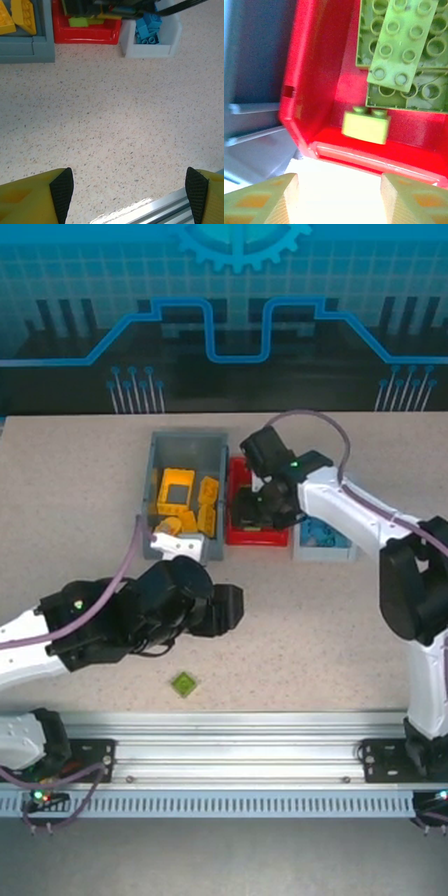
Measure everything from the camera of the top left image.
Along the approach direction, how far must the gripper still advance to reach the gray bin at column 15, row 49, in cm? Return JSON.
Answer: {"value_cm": 20.6}
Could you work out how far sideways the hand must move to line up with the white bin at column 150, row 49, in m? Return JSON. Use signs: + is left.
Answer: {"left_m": -0.042}
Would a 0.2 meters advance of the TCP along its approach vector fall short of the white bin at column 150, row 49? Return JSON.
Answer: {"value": true}
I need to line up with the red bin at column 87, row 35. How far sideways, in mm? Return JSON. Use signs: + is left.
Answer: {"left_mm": 79}
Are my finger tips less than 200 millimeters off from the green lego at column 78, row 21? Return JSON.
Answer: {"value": false}
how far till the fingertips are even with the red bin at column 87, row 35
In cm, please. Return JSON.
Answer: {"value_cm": 29.1}
